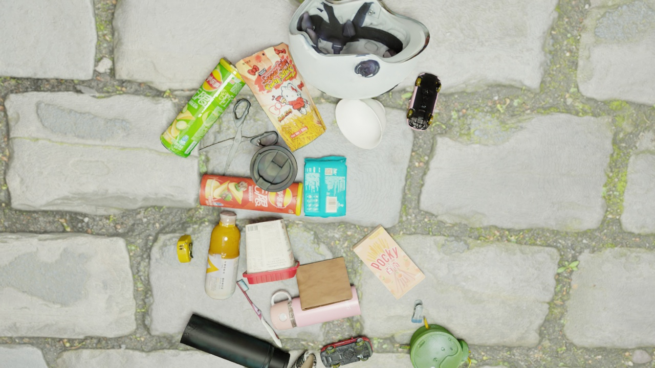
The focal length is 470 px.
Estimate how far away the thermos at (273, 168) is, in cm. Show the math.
Edges: (250, 168), (297, 168)
Real size across the view ≈ 9.6 cm
Size in the image = 297 − 250 = 47 px
Distance = focal length × real size / size in the image = 470 × 9.6 / 47 = 96.0 cm
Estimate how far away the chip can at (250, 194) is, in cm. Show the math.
Edges: (199, 190), (302, 199)
Real size across the view ≈ 22.0 cm
Size in the image = √((302 − 199)² + (199 − 190)²) = 103 px
Distance = focal length × real size / size in the image = 470 × 22.0 / 103 = 100.4 cm
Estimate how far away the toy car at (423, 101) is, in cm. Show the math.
Edges: (430, 73), (416, 130)
Real size across the view ≈ 12.4 cm
Size in the image = √((430 − 416)² + (130 − 73)²) = 59 px
Distance = focal length × real size / size in the image = 470 × 12.4 / 59 = 98.8 cm
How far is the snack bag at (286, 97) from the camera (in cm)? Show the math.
Edges: (259, 51), (306, 145)
Real size across the view ≈ 21.5 cm
Size in the image = √((306 − 259)² + (145 − 51)²) = 105 px
Distance = focal length × real size / size in the image = 470 × 21.5 / 105 = 96.2 cm
